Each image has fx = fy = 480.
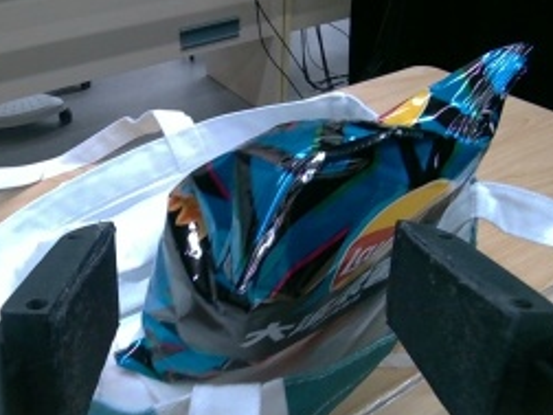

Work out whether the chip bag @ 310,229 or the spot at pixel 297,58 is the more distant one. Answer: the spot at pixel 297,58
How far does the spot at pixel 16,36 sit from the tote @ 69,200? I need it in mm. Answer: 1133 mm
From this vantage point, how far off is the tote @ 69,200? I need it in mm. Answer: 323 mm
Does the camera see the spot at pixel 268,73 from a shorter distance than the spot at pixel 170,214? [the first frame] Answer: no
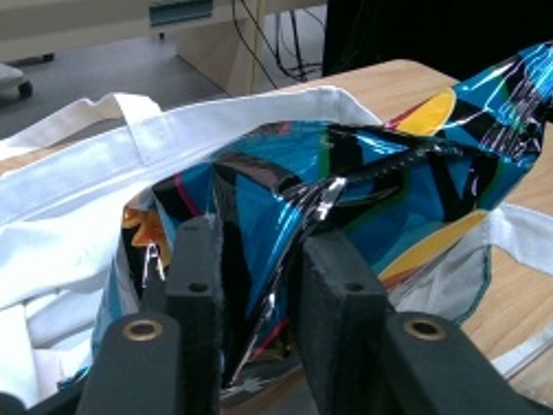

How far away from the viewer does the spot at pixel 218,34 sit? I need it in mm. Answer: 1735 mm
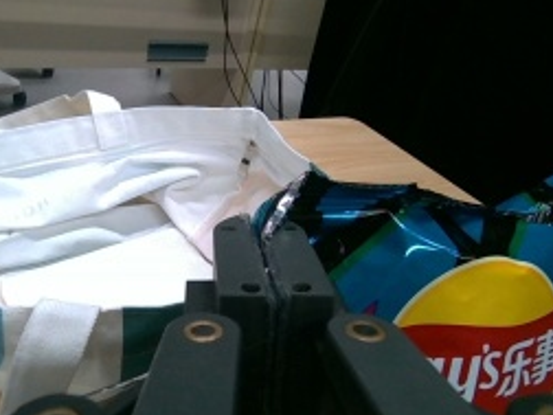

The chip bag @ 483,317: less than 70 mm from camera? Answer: no
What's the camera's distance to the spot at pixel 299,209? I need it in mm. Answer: 131 mm
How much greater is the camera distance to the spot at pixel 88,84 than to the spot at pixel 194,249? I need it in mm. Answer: 1666 mm
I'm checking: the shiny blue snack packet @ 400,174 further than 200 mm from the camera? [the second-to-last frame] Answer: no
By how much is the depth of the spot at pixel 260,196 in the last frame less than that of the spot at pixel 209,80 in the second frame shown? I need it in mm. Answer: 1494 mm
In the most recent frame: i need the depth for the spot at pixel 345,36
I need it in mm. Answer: 1512 mm
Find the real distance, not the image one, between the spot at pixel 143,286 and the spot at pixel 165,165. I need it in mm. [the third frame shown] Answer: 105 mm
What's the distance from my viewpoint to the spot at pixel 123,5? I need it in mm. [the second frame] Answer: 1322 mm
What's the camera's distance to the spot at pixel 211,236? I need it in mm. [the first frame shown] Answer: 179 mm
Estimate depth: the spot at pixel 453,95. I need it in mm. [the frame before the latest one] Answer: 176 mm
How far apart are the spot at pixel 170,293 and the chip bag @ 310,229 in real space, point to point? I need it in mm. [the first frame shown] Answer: 92 mm
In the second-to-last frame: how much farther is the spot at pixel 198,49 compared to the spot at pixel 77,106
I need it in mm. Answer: 1503 mm
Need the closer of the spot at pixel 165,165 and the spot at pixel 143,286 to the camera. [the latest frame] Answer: the spot at pixel 143,286
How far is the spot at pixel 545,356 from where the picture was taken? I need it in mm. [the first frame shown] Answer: 75 mm
